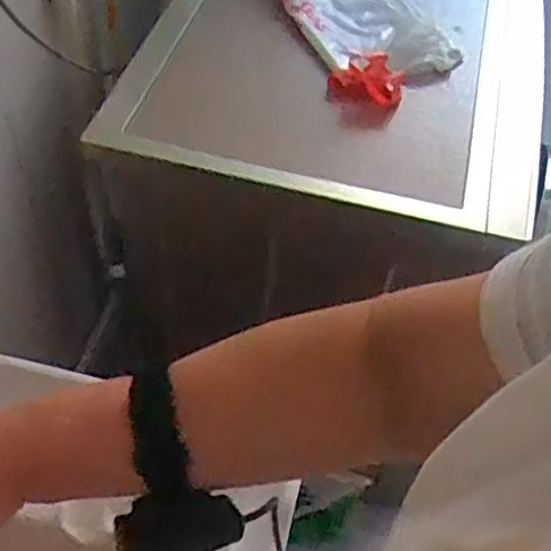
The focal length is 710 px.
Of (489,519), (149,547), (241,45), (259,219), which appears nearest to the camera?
(489,519)

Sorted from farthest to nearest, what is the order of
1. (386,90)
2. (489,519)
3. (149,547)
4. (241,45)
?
(241,45) > (386,90) > (149,547) > (489,519)

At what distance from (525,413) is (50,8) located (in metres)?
0.99

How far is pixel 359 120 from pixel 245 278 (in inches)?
11.55

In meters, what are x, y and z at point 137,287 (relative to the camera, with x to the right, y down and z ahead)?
(-0.197, 0.017, 1.024)

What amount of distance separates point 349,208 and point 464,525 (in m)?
0.61

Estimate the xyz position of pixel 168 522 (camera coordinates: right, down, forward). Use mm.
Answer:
(-61, 140, 410)

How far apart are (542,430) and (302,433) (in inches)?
7.08

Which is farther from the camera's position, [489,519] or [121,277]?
[121,277]

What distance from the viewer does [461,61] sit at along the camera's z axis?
1.03 m

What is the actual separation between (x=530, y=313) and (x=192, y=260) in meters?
0.68

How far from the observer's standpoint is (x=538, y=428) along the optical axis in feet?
0.76

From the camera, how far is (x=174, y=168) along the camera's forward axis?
0.86 metres

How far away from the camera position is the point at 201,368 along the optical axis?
1.339ft

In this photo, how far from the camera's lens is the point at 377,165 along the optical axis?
1108 mm

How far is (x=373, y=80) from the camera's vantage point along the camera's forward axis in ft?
3.15

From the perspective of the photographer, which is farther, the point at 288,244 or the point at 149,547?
the point at 288,244

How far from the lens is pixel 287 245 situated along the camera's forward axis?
0.87m

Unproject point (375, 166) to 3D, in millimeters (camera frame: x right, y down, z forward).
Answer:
(158, -172, 1115)

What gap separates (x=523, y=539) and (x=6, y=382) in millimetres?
610

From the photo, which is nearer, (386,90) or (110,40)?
(386,90)

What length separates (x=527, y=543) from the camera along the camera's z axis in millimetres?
216

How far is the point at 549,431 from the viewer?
229 mm
